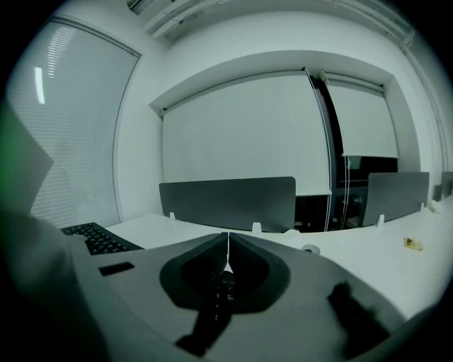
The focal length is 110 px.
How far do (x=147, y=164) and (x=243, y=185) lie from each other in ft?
2.84

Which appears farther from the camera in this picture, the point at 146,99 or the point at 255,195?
the point at 146,99

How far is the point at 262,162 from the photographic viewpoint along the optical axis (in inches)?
24.24

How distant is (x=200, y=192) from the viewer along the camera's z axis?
0.54 meters

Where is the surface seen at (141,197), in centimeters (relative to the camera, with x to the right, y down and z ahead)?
(-72.3, 14.0, 74.1)

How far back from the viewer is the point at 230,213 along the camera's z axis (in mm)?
490

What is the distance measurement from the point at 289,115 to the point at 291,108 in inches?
1.86

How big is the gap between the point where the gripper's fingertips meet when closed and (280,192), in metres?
0.37

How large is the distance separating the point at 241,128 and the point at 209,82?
50.9 cm

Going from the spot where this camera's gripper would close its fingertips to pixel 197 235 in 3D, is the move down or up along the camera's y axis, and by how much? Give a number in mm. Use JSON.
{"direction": "down", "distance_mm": 210}

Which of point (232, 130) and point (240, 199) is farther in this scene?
point (232, 130)

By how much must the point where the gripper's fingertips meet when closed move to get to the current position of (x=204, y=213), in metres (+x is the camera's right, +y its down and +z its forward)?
(-0.124, 0.127, 0.440)

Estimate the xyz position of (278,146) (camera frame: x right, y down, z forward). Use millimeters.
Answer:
(289, -200, 577)

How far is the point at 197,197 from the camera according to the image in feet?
1.80

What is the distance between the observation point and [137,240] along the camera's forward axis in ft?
1.25

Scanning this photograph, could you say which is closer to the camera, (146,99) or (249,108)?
(249,108)

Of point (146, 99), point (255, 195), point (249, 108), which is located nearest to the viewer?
point (255, 195)

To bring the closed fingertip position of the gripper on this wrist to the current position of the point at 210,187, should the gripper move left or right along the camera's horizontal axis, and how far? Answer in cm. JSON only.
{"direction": "left", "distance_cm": 8.2}

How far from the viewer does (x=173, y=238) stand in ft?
1.42

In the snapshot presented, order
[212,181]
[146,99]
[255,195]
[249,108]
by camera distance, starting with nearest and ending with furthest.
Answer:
1. [255,195]
2. [212,181]
3. [249,108]
4. [146,99]

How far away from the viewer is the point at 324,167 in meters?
0.49

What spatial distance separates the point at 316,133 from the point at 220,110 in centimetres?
64.7

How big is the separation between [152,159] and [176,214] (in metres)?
0.58

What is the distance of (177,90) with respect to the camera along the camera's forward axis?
0.70m

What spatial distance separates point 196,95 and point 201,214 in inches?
37.32

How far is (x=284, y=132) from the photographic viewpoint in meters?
0.56

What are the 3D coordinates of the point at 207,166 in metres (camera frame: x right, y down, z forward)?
(-0.150, -0.102, 0.744)
